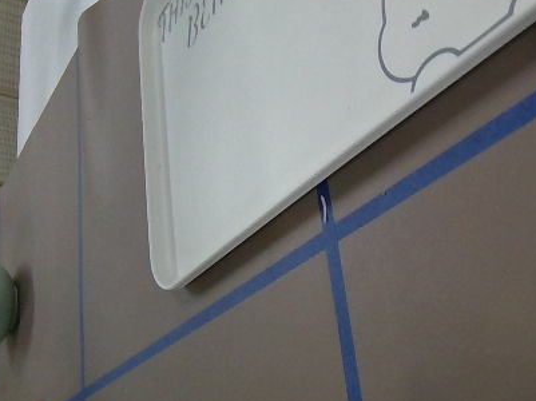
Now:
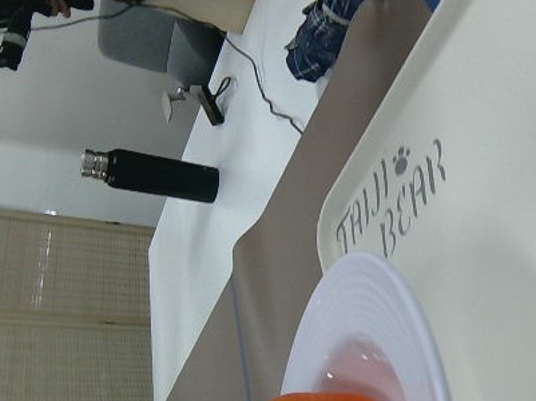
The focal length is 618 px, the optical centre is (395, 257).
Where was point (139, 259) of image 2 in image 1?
[14, 26]
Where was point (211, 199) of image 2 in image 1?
out of view
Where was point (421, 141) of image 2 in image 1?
out of view
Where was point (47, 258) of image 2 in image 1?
out of view
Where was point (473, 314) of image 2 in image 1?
[235, 103]
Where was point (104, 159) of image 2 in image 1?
out of view
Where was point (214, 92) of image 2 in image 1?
out of view
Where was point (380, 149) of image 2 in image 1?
out of view
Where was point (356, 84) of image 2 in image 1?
out of view
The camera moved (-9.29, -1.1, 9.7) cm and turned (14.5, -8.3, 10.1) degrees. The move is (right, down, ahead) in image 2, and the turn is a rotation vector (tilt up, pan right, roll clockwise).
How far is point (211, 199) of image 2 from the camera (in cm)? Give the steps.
Same point in image 1: out of view, so can't triangulate
Depth by eye ≈ 116.2 cm
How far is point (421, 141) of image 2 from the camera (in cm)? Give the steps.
Same point in image 1: out of view, so can't triangulate
Depth by eye ≈ 39.1 cm
